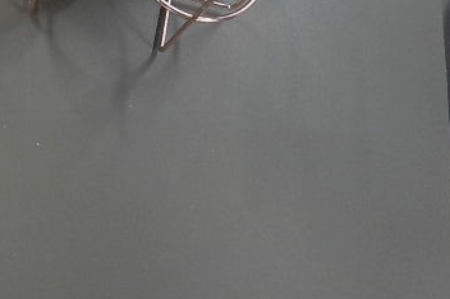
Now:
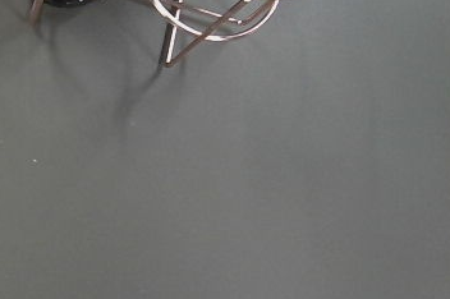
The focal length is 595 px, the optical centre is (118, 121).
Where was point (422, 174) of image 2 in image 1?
[411, 148]
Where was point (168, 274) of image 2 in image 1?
[168, 249]
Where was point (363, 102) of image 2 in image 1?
[351, 80]
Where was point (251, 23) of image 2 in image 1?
[240, 5]
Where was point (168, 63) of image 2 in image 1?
[162, 47]
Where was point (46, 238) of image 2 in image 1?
[50, 217]
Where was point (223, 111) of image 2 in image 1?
[216, 92]
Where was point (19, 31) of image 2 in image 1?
[18, 21]
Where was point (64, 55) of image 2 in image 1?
[61, 43]
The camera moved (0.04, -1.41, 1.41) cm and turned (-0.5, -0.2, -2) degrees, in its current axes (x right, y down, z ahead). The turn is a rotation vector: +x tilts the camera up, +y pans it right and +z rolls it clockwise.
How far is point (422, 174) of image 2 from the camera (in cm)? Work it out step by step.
Same point in image 1: (411, 148)
Lens distortion: small
Corrected for the turn = (411, 148) rotated by (0.5, 0.2, 2) degrees = (412, 153)
Disparity in y = 153 - 174 = -21 px
Pixels from centre = 153 - 121 = 32 px
Depth = (focal length * move down - pixels from centre * move ahead) / disparity = (595 * (-1.41) - 32 * 1.41) / (-21) = (-838.95 - 45.12) / (-21) = -884.07 / (-21) = 42.1 cm
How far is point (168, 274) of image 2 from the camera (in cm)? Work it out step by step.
Same point in image 1: (168, 249)
Lens distortion: small
Corrected for the turn = (168, 249) rotated by (0.5, 0.2, 2) degrees = (166, 245)
Disparity in y = 245 - 274 = -29 px
Pixels from centre = 245 - 121 = 124 px
Depth = (focal length * move down - pixels from centre * move ahead) / disparity = (595 * (-1.41) - 124 * 1.41) / (-29) = (-838.95 - 174.84) / (-29) = -1013.79 / (-29) = 35.0 cm
